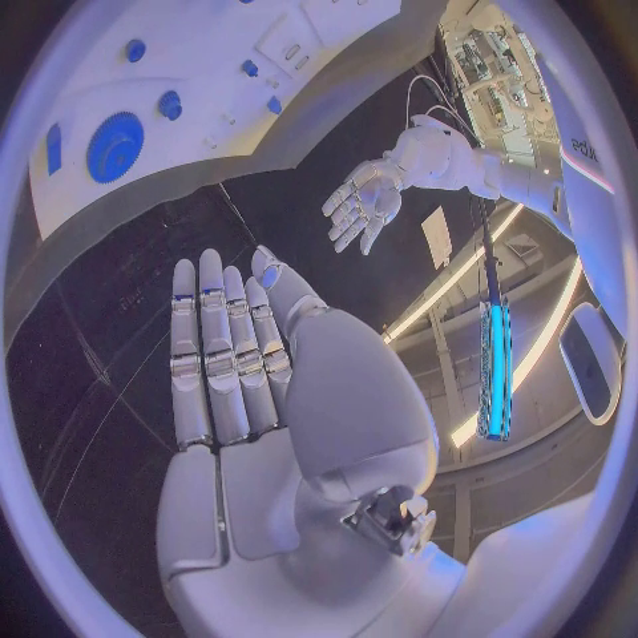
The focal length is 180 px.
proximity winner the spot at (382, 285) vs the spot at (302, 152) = The spot at (302, 152).
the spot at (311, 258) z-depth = 100.9 cm.
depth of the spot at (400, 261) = 108.2 cm.
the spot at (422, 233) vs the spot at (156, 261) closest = The spot at (156, 261).
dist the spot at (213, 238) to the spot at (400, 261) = 111.3 cm.
